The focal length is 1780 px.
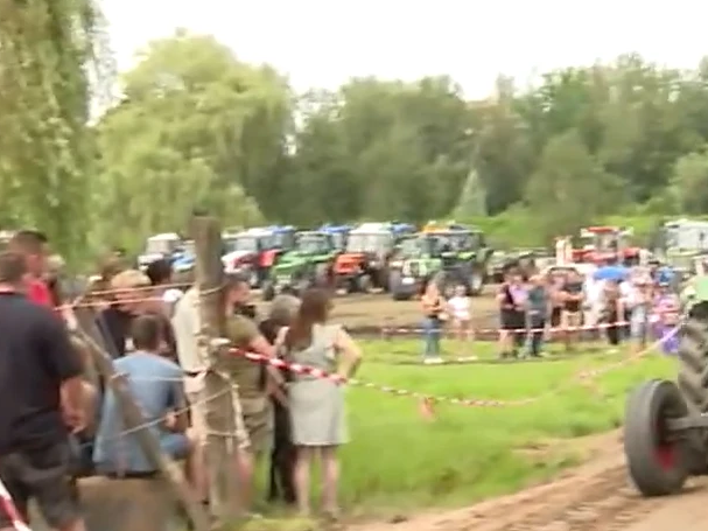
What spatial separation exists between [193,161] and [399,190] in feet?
57.8

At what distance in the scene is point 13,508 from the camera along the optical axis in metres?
8.88

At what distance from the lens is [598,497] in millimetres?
11926

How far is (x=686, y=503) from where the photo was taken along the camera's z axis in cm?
1163

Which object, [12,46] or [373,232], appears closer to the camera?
[12,46]

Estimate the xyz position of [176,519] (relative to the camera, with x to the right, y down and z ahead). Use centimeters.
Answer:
(-109, 157, 1109)

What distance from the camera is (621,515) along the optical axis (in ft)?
36.6

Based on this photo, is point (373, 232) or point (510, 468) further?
point (373, 232)

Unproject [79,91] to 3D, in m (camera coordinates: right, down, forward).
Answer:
(-1.78, -1.14, 11.93)

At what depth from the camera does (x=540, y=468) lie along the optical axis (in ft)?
45.7

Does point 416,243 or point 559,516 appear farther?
point 416,243

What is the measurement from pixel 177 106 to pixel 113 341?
5249cm

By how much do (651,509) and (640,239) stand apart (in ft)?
119

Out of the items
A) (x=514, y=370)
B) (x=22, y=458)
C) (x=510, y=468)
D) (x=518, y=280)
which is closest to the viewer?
(x=22, y=458)

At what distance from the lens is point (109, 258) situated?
13921 millimetres

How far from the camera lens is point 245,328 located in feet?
37.0

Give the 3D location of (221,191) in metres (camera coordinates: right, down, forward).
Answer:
(-4.48, -2.49, 61.47)

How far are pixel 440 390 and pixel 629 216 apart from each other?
50216 millimetres

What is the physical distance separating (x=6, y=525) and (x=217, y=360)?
2.35m

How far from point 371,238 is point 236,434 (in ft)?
121

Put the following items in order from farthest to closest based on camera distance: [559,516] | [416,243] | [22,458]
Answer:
[416,243] → [559,516] → [22,458]

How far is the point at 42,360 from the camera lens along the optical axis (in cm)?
898

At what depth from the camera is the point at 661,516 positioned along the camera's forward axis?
11075 millimetres
